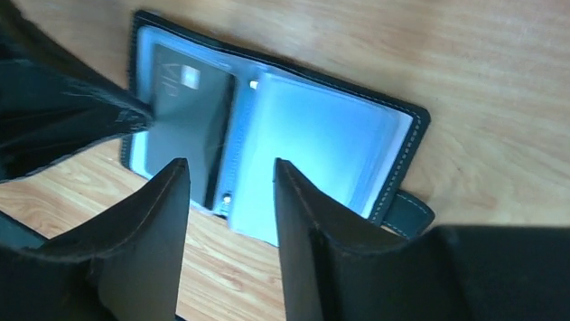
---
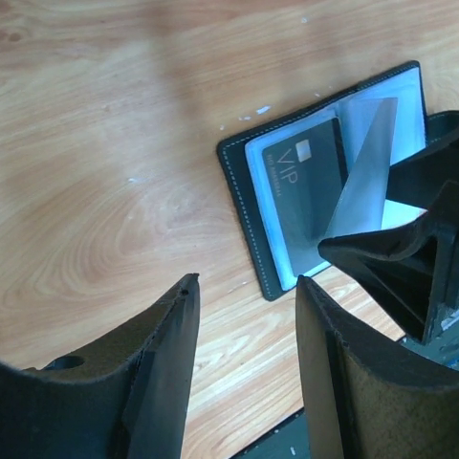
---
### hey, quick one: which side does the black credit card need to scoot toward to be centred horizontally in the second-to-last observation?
Right.

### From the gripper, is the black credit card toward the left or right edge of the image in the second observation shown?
Right.

